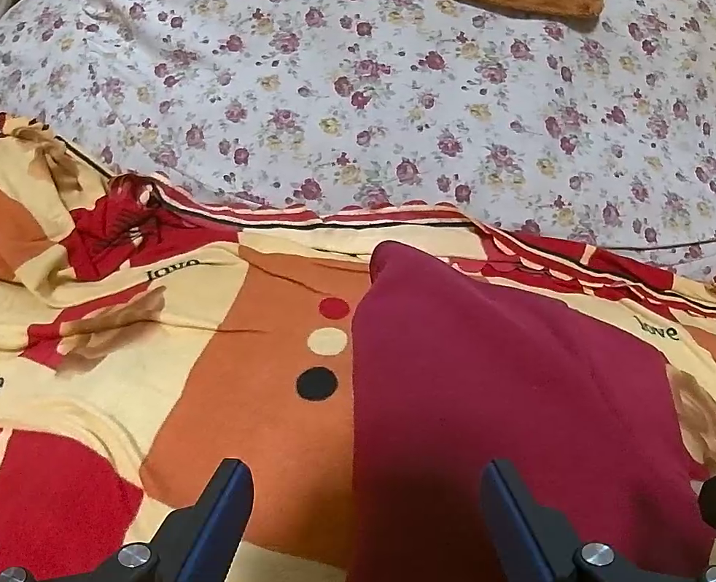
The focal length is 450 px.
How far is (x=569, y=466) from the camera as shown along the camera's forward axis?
0.175 m

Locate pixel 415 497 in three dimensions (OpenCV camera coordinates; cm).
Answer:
(2.3, 8.1, 16.3)

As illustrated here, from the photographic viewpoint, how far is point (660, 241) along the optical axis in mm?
484

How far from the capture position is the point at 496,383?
0.203m

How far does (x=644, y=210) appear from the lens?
48.4 cm

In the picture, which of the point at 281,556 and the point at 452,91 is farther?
the point at 452,91

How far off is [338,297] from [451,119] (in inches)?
10.33

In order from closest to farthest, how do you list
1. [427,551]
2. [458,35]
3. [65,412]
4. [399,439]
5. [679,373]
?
[427,551] → [399,439] → [65,412] → [679,373] → [458,35]

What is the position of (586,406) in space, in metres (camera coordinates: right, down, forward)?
(0.116, 0.056, 0.200)

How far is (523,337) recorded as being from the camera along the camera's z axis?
0.225 meters

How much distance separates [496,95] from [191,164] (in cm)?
37.1

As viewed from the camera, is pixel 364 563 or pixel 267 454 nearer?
pixel 364 563

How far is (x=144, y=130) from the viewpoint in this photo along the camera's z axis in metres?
0.502

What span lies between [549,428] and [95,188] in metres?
0.525

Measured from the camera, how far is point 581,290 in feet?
1.513

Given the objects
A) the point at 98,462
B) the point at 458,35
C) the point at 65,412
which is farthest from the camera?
the point at 458,35

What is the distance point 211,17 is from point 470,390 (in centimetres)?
56.5

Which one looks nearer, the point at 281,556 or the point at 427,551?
the point at 427,551

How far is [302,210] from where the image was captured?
49.9cm

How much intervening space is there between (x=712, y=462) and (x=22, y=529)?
18.31 inches

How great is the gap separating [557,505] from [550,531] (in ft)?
0.346

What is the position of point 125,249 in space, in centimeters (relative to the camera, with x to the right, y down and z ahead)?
(-25.3, -5.1, 44.4)

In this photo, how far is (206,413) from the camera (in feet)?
0.850
